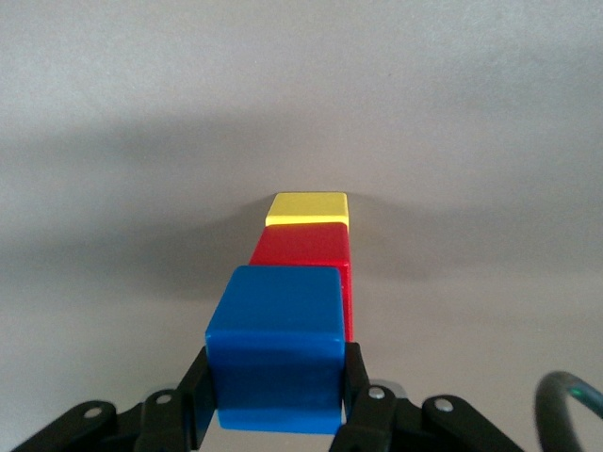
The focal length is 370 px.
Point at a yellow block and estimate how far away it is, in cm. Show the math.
Position in the image: (308, 208)
Edge pixels: (269, 209), (348, 209)
Size in the image = 348 - 269 = 79 px
Physical size ≈ 4.9 cm
Depth = focal length · physical size / size in the image = 370 · 4.9 / 79 = 22.9 cm
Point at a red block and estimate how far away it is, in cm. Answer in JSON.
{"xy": [306, 248], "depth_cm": 18.7}
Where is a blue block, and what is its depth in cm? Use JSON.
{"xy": [273, 344], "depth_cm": 12.9}
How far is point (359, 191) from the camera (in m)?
0.258
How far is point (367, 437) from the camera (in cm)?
8.7
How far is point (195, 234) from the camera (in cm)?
28.0
